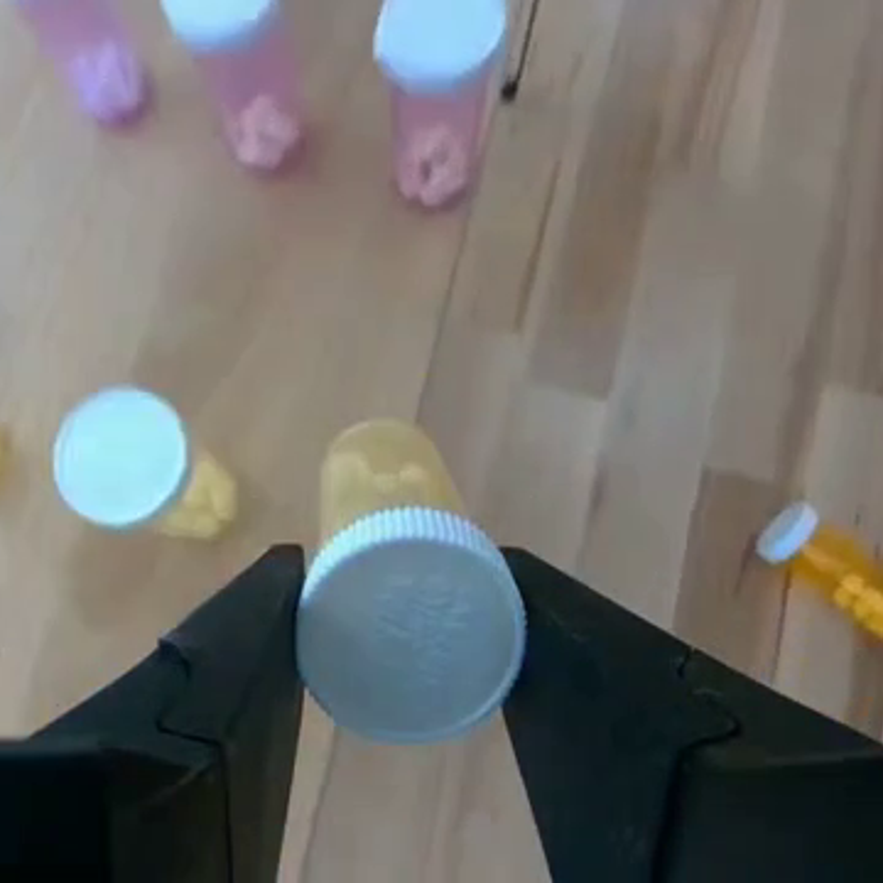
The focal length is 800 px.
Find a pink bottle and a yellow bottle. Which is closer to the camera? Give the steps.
Pink bottle: at (221, 45), depth ≈ 17.5 cm
Yellow bottle: at (820, 553), depth ≈ 31.4 cm
Compare the depths: 17.5 < 31.4
Closer: pink bottle
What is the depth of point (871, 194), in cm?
36.0
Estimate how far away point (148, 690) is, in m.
0.066
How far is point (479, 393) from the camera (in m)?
0.360
